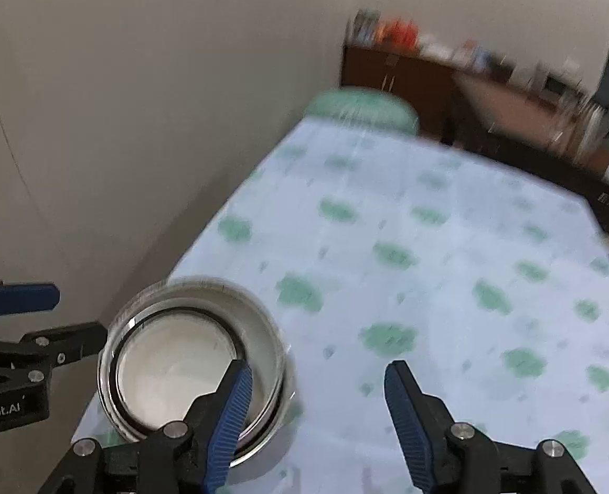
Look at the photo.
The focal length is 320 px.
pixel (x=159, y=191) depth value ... 27.7in
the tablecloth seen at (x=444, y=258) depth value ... 17.6in
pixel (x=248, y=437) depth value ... 7.9in
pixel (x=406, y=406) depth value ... 3.7in
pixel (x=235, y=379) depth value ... 4.2in
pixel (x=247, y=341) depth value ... 9.9in
